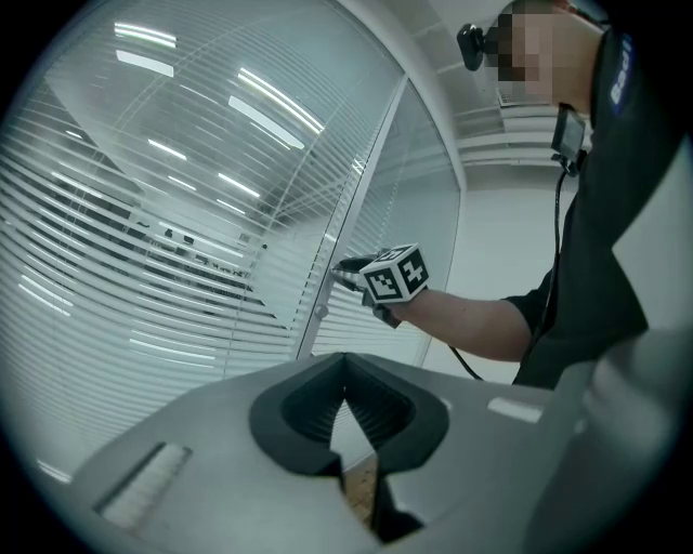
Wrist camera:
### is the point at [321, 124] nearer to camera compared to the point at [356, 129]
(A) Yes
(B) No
A

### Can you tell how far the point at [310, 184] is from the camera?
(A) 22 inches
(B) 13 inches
B

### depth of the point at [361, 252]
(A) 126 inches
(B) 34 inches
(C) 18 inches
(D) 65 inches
C

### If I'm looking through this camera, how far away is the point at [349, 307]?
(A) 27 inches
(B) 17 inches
B

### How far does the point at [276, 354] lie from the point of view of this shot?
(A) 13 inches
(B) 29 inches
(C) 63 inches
A

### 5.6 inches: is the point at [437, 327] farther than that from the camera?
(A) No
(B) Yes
B

